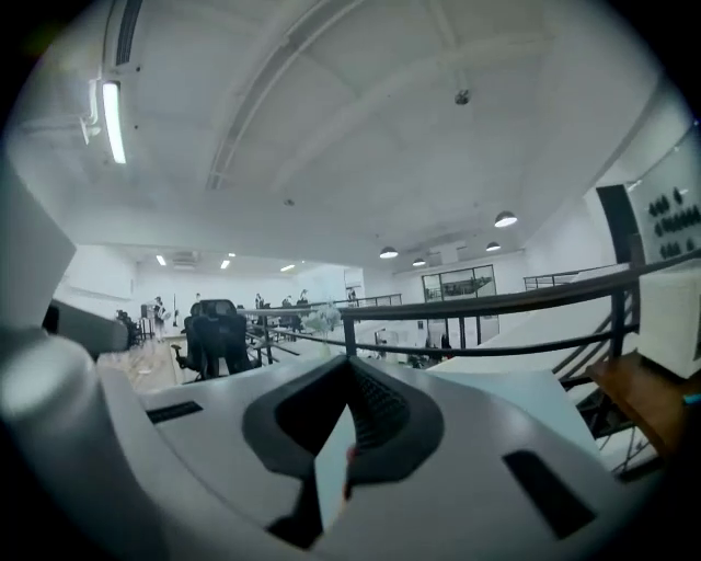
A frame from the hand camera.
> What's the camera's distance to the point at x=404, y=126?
193.8 cm
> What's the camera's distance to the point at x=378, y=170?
288.3 cm
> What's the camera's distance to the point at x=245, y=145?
193.9 cm
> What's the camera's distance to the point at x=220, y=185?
255.0 cm
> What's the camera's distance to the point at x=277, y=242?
364.3 cm
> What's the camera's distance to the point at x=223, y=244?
287.6 cm
